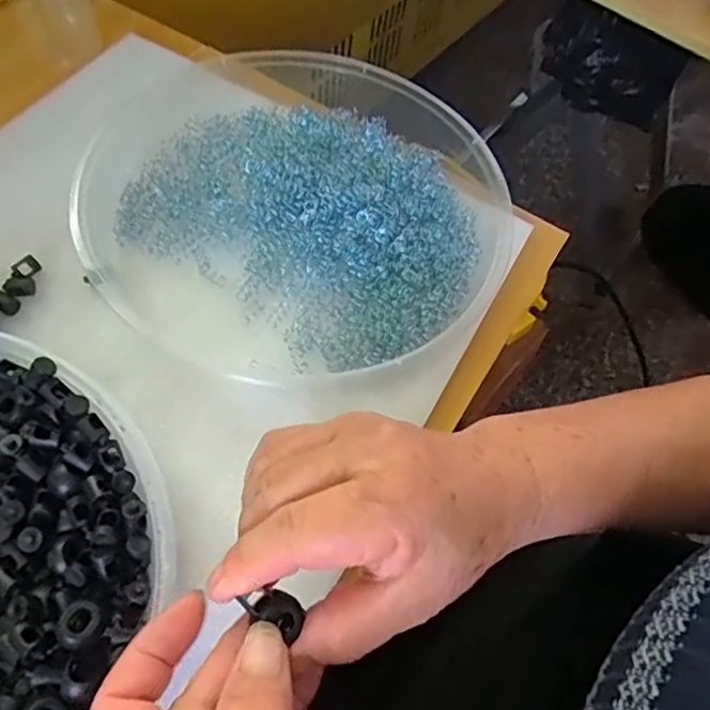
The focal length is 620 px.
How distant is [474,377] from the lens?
64.4 cm

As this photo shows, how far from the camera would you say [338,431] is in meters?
0.220

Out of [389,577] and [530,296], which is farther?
[530,296]

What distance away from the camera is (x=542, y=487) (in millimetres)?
236

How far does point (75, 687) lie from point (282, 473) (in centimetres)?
11.6

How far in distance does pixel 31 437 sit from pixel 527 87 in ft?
5.362

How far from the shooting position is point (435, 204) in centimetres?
38.4

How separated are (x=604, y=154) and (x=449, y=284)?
1610 mm

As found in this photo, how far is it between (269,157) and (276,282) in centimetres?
10.1

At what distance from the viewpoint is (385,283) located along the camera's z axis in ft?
1.166

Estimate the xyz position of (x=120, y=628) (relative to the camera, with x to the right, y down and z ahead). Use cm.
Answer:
(-9.1, 10.6, 23.8)

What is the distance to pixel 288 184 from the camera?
38.1 cm

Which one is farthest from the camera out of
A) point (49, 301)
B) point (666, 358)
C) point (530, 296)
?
point (666, 358)

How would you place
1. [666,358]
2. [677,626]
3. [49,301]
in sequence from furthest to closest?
1. [666,358]
2. [49,301]
3. [677,626]

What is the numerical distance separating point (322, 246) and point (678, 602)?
0.832ft

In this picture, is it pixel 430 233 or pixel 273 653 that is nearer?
pixel 273 653

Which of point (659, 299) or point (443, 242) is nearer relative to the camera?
point (443, 242)

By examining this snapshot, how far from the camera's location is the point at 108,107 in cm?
39.5

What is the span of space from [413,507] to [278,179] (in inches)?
10.11

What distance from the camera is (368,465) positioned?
200mm

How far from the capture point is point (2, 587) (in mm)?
248

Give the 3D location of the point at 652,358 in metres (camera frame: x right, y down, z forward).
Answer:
(0.588, 0.007, 1.215)

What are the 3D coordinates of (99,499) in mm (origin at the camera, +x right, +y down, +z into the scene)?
(-106, 60, 256)
